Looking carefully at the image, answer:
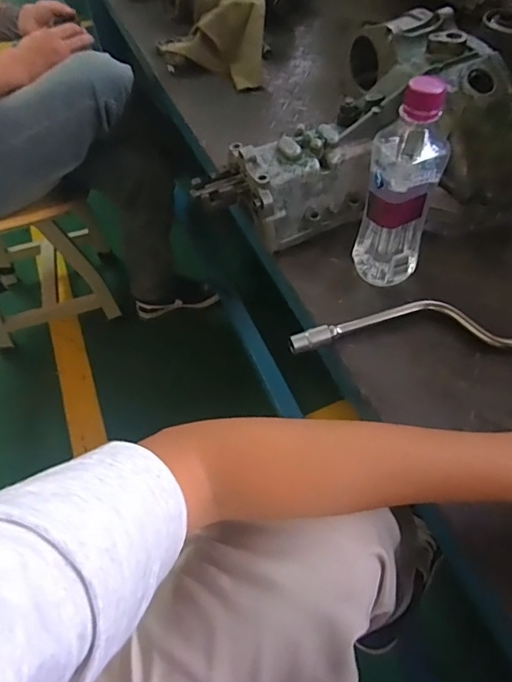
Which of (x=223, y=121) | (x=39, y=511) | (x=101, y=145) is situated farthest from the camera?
(x=101, y=145)

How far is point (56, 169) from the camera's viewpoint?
3.254 ft

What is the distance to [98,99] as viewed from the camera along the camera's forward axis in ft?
2.914

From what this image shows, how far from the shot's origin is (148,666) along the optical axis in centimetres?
32.6

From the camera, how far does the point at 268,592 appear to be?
1.018 ft

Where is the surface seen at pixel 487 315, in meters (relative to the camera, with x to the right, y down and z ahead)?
(0.230, -0.025, 0.486)

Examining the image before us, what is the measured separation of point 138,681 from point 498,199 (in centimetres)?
57.7

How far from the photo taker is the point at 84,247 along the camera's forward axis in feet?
5.202

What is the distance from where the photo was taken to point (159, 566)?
24.9 cm

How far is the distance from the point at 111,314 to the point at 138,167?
46.0 centimetres

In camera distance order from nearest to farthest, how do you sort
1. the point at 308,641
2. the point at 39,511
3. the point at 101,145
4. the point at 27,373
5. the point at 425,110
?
the point at 39,511, the point at 308,641, the point at 425,110, the point at 101,145, the point at 27,373

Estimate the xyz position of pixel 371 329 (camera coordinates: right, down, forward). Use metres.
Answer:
(0.117, -0.012, 0.494)

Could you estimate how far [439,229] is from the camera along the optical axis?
1.892 feet

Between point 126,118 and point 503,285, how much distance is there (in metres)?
0.877

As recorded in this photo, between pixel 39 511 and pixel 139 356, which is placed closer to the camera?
pixel 39 511

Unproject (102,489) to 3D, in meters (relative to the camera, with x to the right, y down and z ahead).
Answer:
(-0.074, 0.072, 0.236)

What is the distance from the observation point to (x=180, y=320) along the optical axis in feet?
4.792

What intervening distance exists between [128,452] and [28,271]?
1.540 m

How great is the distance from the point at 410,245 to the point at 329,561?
0.327 meters

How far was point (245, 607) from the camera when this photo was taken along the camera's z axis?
1.022 ft

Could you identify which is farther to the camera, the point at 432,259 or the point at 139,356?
the point at 139,356

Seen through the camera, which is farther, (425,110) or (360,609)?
(425,110)

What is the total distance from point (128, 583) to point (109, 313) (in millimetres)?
1285
